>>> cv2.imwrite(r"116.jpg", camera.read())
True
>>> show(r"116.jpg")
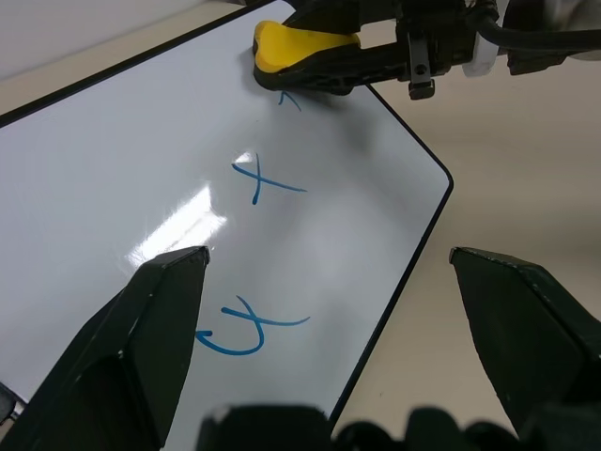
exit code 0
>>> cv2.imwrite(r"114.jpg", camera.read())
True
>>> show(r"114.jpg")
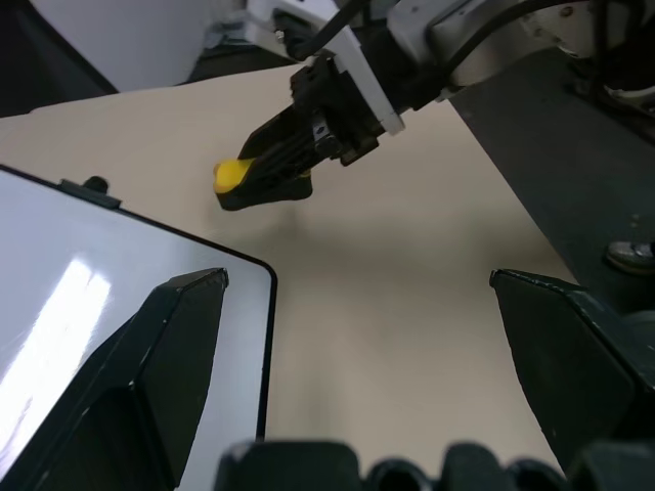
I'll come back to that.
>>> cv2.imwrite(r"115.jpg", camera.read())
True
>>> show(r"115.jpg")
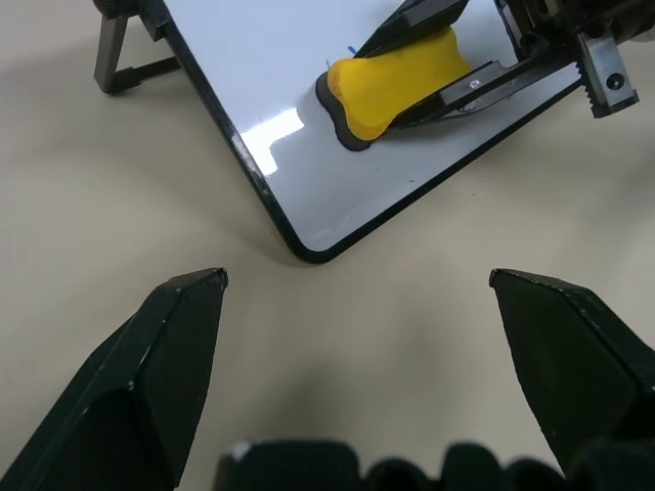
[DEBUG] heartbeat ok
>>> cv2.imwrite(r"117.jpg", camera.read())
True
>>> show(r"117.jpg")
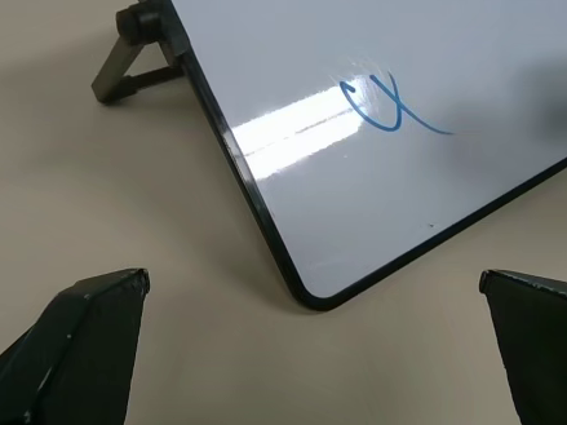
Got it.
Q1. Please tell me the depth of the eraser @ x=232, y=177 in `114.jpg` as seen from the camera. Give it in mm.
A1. 275 millimetres.

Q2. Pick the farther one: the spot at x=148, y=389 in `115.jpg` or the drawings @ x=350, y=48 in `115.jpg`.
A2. The drawings @ x=350, y=48 in `115.jpg`.

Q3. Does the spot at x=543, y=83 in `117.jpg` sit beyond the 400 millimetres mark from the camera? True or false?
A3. False.

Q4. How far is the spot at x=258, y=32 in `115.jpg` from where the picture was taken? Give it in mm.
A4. 165 millimetres.

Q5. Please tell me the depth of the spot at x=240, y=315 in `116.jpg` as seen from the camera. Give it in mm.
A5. 176 millimetres.

